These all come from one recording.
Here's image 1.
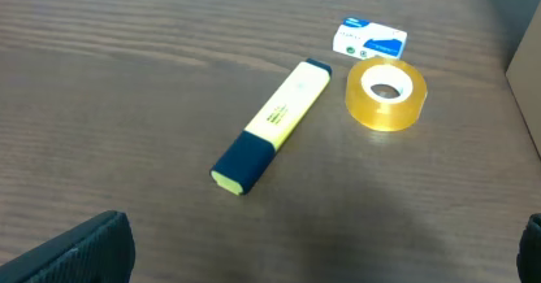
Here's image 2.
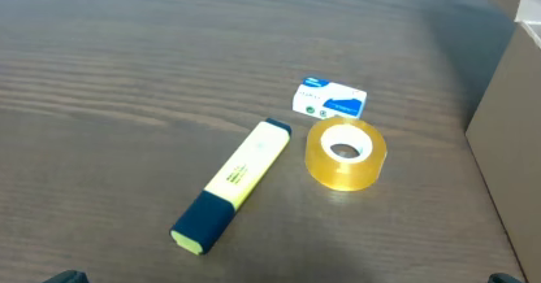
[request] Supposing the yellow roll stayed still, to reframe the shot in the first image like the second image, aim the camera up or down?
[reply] up
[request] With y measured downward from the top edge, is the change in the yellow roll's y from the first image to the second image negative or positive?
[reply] positive
